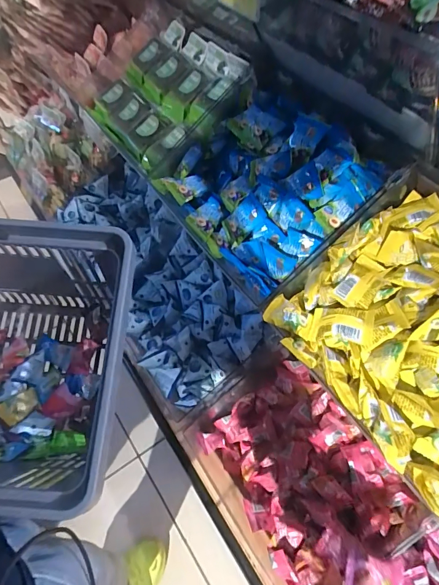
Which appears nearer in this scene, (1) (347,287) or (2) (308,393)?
(1) (347,287)

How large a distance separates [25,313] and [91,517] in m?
0.733

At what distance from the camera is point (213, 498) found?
0.642 metres

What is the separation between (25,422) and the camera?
58.2 cm

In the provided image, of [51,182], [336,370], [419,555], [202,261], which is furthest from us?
[51,182]

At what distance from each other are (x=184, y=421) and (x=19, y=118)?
3.003ft

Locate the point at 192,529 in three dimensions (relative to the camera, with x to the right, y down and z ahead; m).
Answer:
(-0.076, 0.672, 1.095)

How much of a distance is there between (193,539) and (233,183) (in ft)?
3.301

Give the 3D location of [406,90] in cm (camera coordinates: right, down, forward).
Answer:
(18.1, -19.7, 37.5)

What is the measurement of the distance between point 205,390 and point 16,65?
99.3 cm

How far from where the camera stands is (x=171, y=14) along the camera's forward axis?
717 mm

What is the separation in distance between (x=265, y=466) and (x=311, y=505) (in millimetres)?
109

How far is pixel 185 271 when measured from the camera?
761mm

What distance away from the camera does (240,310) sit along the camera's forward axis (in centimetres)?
70.1

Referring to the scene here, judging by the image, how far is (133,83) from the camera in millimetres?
756

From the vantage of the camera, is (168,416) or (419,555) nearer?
(419,555)

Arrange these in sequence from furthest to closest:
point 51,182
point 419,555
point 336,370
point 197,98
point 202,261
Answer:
point 51,182
point 202,261
point 197,98
point 419,555
point 336,370

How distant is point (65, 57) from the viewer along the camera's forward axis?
2.808 feet

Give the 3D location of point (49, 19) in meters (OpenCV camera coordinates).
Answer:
(-0.402, -0.646, 0.914)

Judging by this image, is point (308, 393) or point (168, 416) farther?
point (168, 416)

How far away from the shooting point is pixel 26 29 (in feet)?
3.017

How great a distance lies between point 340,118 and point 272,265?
0.232 metres

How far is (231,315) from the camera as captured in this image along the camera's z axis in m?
0.706
